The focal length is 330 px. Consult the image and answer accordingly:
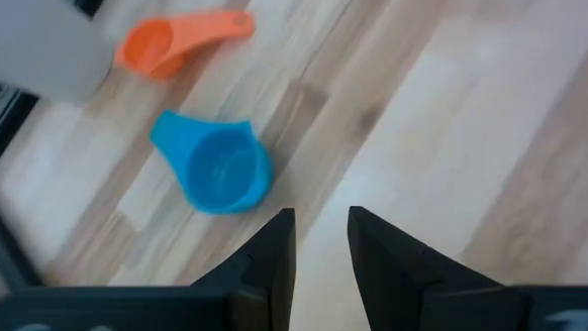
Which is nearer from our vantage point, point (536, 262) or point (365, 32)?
point (536, 262)

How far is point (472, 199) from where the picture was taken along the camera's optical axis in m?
0.20

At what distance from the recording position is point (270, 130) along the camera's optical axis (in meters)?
0.27

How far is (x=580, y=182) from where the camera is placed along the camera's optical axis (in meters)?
0.18

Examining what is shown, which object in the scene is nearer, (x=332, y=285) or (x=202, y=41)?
(x=332, y=285)

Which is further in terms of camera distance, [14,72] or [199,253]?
[14,72]

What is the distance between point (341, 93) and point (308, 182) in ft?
0.24

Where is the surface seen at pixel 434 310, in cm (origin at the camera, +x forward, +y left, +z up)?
(5.4, -2.3, -2.4)

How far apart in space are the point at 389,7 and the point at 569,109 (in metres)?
0.14

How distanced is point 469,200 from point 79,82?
391 millimetres

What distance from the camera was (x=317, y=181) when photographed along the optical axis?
239 millimetres

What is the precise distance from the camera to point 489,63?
0.21 m

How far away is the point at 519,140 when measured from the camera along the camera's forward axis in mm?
196

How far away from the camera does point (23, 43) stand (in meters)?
0.29

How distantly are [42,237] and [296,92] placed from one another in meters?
0.31

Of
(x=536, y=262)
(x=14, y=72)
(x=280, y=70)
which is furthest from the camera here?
(x=14, y=72)

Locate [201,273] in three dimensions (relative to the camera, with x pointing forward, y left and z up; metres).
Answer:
(0.256, 0.073, -0.085)

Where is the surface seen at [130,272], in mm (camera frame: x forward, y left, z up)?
(283, 143, -94)

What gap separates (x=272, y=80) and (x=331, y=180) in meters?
0.10

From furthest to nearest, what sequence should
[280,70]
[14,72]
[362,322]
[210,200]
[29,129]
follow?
[29,129], [14,72], [280,70], [210,200], [362,322]

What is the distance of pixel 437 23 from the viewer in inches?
9.30

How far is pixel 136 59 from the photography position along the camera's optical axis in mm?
319

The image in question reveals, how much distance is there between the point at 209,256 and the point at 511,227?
206 millimetres
